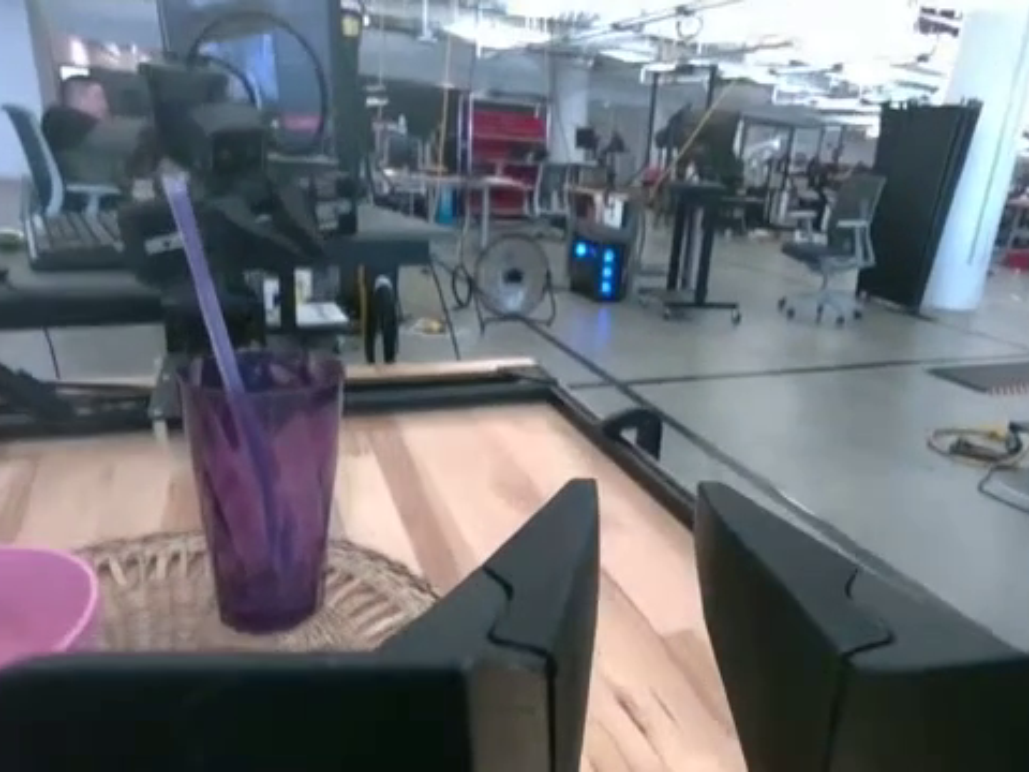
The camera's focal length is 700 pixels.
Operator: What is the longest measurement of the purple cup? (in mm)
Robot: 166
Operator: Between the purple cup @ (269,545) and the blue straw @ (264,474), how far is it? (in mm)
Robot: 46
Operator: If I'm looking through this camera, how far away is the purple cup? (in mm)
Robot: 387
